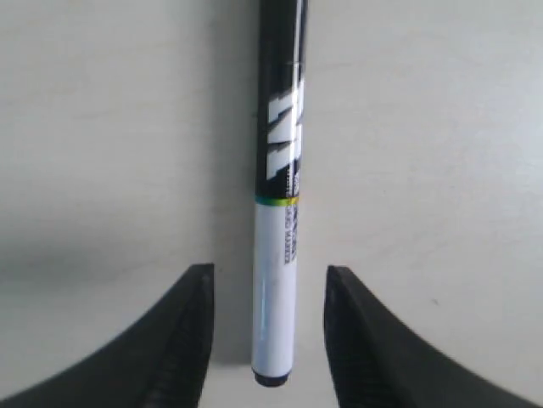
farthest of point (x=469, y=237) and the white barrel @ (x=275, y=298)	Point (x=469, y=237)
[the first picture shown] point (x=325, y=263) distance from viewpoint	0.156m
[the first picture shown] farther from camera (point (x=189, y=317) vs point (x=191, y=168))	Point (x=191, y=168)
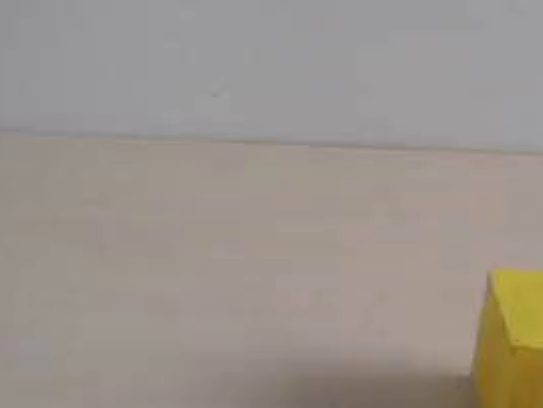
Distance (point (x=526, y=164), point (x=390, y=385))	0.267m
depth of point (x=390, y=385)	0.449m
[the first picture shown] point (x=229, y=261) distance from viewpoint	0.149m
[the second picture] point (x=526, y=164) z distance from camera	0.663m
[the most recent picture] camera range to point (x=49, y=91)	0.687m
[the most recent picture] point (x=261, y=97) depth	0.688m
